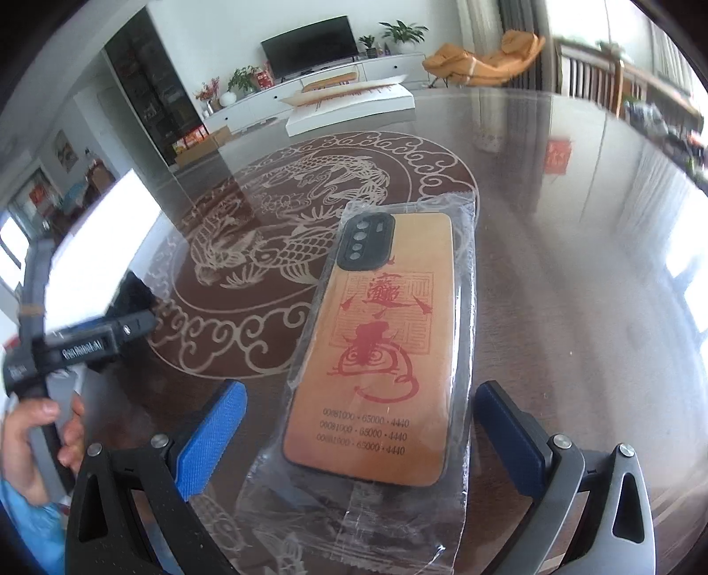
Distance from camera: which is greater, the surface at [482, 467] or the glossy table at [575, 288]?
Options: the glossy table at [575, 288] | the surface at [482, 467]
the glossy table at [575, 288]

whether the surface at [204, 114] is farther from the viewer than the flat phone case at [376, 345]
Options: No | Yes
Yes

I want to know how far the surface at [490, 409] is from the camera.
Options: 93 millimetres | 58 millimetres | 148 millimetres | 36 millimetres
93 millimetres

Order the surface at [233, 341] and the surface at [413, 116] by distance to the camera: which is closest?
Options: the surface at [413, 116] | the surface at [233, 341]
the surface at [233, 341]

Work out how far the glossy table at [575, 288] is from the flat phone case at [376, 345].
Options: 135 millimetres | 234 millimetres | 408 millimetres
135 millimetres

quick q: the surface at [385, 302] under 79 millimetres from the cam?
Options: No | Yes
No

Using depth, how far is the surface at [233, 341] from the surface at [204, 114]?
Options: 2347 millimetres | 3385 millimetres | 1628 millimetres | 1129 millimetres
3385 millimetres

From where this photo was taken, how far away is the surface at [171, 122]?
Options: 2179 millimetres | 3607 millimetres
2179 millimetres

